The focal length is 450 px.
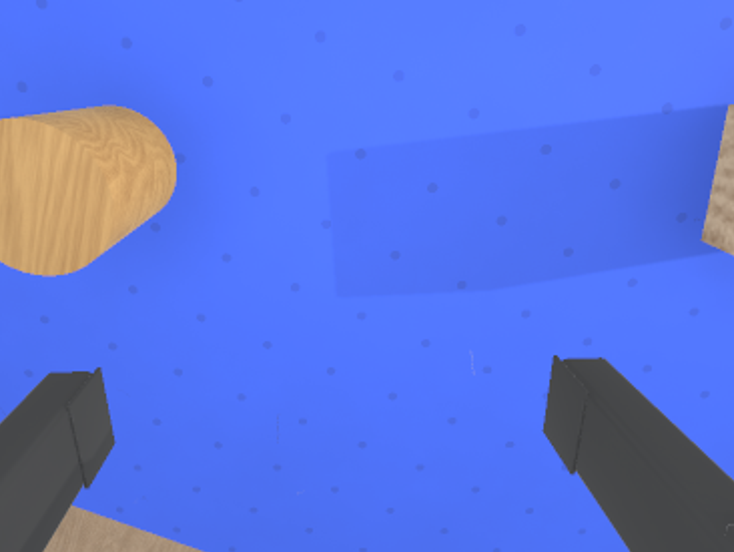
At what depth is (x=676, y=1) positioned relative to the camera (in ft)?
0.48

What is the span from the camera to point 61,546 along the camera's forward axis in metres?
1.57

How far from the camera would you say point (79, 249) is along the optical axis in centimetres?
11.9

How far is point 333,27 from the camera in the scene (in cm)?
14.3

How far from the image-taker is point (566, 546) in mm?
252

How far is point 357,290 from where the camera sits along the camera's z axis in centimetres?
18.5

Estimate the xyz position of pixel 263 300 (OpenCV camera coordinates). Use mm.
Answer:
(-44, 8, 185)

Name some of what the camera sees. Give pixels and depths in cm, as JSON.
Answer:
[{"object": "cylinder", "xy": [61, 185], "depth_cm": 11.1}]

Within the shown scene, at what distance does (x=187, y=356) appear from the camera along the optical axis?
0.19 m

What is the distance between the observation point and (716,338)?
20.4cm

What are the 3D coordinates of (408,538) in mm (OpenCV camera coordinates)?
(17, 127, 245)
